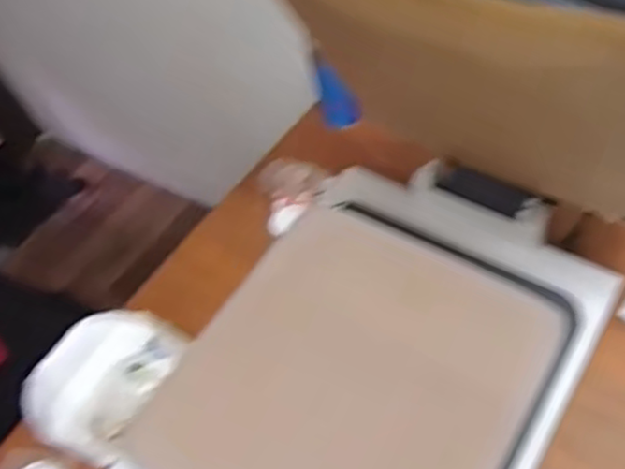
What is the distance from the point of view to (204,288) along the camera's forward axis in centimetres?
102.4

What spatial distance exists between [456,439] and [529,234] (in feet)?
0.921

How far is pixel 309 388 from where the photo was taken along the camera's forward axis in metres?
0.758

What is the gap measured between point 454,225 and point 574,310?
0.621ft

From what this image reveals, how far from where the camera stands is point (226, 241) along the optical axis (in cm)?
104.6

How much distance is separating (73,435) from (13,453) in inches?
3.00

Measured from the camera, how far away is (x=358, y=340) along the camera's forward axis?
2.474 feet

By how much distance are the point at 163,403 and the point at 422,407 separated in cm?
30.6

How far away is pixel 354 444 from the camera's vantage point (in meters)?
0.714

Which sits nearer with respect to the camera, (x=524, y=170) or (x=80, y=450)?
(x=524, y=170)

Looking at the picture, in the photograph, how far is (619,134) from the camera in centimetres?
67.6

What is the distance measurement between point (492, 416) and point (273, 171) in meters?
0.579

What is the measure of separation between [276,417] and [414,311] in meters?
0.199

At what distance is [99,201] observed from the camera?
2267mm

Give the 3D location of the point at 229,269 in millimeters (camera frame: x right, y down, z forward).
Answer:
(-114, 57, 1039)

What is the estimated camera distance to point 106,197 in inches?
88.14

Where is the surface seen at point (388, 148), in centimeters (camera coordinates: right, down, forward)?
(14.1, -14.7, 114.7)

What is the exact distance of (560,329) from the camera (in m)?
0.720

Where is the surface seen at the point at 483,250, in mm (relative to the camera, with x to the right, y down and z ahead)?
(216, 21, 788)
